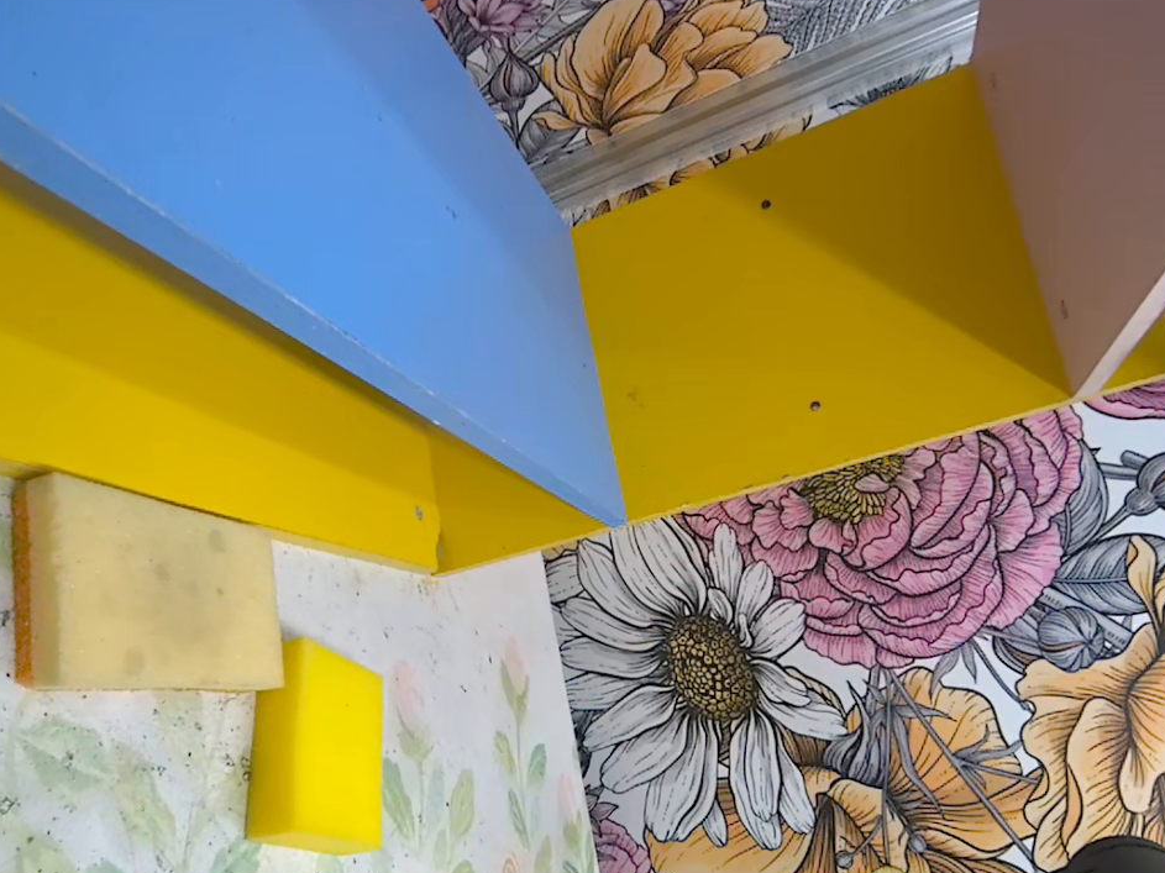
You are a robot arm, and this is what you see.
- Mirror this picture across its vertical midline: is the small bright yellow sponge at x=315, y=808 now right or left of centre?
= right
- Which way should the camera pan to push the small bright yellow sponge at x=315, y=808 further from the centre of the view, right or left?
= right
- Going by the picture, should the pale yellow sponge at x=142, y=580 be shifted right or left to make it more off-centre?
= left
